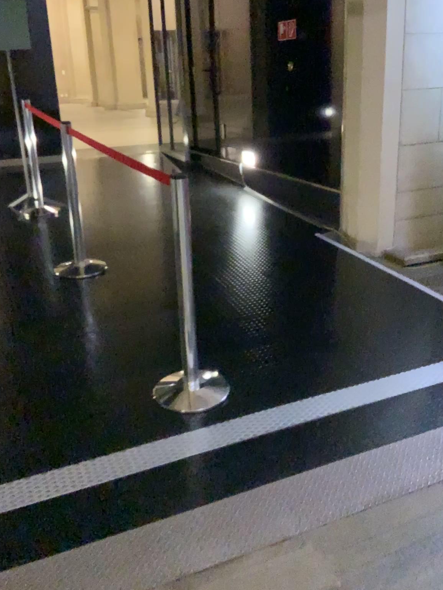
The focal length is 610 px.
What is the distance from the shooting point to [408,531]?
203 cm

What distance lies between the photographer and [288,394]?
282cm

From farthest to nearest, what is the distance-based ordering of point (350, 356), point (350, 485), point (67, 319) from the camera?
point (67, 319)
point (350, 356)
point (350, 485)

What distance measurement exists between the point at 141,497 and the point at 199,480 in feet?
0.71

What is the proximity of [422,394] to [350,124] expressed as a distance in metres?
2.52

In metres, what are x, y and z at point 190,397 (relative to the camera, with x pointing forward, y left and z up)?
(2.79, 0.14, -0.46)

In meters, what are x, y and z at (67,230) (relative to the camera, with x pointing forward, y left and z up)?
(4.12, 1.03, 0.43)

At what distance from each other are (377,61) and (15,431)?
11.3 feet

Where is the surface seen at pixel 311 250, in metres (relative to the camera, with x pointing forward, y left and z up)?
(4.57, -0.67, 0.33)

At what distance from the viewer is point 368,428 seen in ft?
8.42

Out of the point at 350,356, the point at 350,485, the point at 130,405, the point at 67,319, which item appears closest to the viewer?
the point at 350,485

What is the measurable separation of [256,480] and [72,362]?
1.25 m

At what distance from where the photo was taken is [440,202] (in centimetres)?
484

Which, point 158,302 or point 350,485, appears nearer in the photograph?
point 350,485

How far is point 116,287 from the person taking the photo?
3890 millimetres

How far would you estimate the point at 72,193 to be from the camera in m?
4.08

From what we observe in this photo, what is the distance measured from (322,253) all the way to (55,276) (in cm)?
190

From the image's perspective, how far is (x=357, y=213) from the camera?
4757mm

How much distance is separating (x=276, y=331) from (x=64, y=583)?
1.84 m

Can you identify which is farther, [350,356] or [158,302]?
[158,302]

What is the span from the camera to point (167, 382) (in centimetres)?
292

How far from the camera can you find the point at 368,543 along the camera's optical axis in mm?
1988
